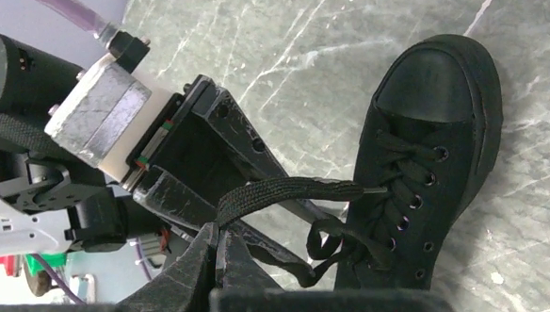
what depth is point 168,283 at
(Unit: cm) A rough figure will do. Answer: Maybe 9 cm.
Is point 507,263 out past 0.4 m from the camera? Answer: No
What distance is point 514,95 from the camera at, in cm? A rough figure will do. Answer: 27 cm from the camera.
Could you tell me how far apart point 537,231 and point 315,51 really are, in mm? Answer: roughly 222 mm
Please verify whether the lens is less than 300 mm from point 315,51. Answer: No
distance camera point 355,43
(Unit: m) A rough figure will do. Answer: It's roughly 0.35 m from the lens.
